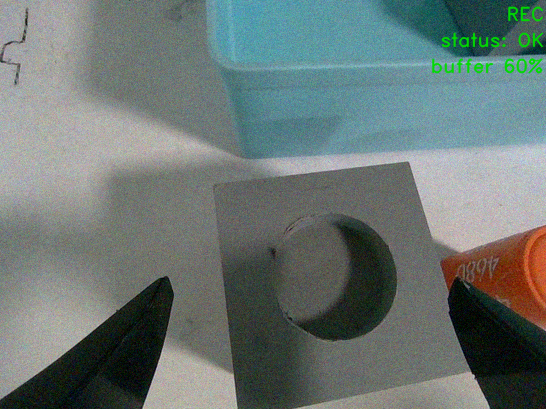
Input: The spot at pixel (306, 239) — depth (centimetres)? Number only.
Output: 15.0
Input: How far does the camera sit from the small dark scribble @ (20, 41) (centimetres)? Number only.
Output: 25.6
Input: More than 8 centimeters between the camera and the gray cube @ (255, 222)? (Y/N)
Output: Y
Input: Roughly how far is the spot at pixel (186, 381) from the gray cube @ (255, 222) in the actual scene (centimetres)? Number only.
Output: 11.5
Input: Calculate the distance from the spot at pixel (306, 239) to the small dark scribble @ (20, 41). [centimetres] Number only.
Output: 27.2
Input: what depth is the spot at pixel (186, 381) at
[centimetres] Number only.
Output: 19.2
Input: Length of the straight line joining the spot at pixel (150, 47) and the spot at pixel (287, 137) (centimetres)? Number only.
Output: 14.5
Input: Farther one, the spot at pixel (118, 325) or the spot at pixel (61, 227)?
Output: spot at pixel (61, 227)
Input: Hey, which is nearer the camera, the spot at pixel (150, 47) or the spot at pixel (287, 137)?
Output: spot at pixel (287, 137)
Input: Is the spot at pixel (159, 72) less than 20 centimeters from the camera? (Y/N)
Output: N
